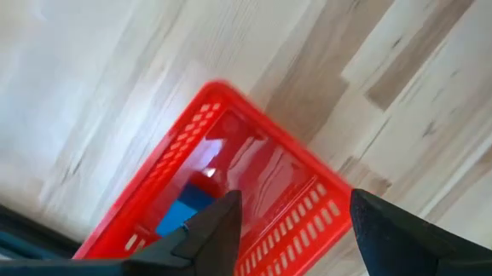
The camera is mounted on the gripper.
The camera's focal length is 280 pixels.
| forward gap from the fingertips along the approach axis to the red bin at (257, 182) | 9.2 cm |
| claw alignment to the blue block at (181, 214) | 7.1 cm to the left; 4.2 cm down |
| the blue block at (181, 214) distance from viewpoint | 18.0 cm |
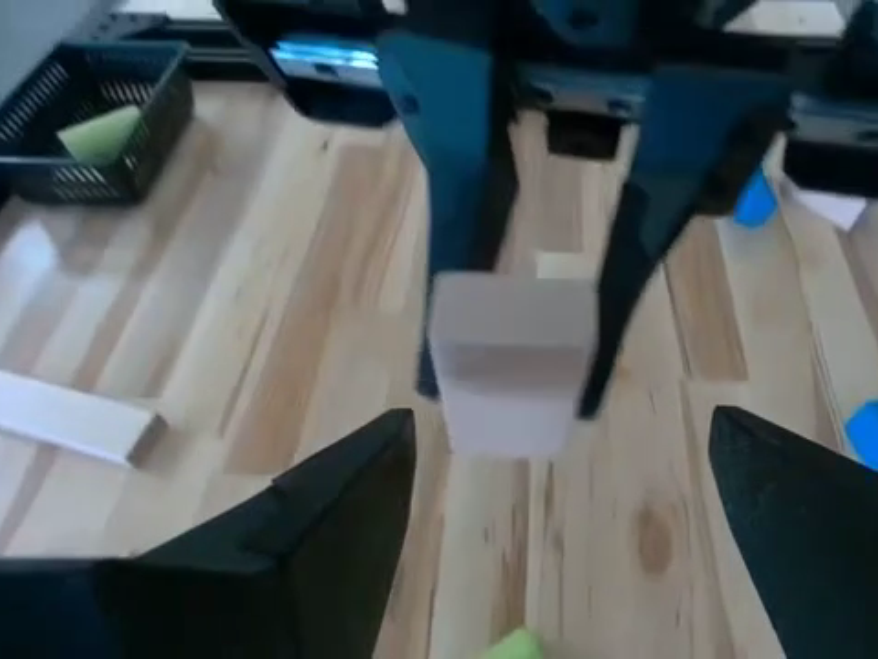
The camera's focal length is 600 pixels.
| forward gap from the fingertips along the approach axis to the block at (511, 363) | 1.1 cm |
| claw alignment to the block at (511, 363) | 1.2 cm to the left; 1.0 cm up |
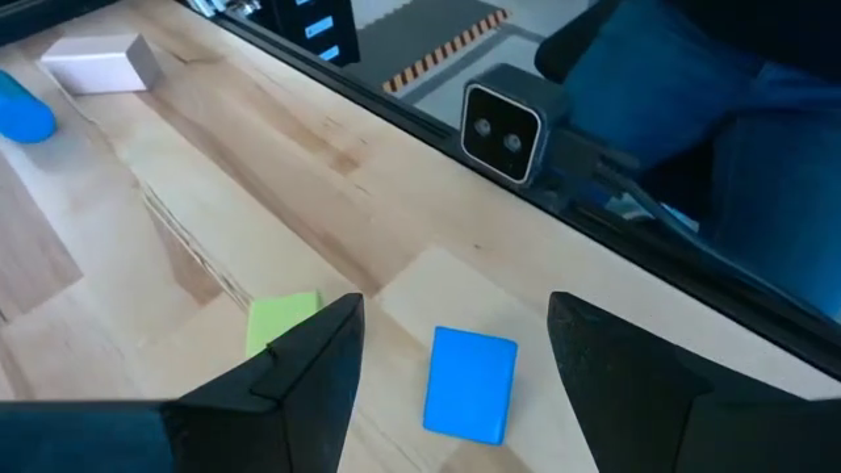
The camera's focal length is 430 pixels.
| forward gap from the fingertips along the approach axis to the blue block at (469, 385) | 2.7 cm |
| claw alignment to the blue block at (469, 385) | 0.6 cm to the right; 4.4 cm down |
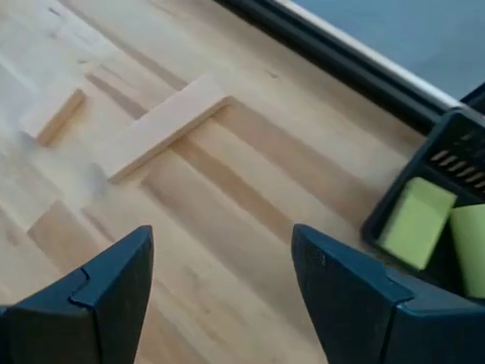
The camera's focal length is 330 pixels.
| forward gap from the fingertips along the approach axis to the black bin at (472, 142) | 11.6 cm |
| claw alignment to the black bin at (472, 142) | 17.4 cm to the right; 0.5 cm up |
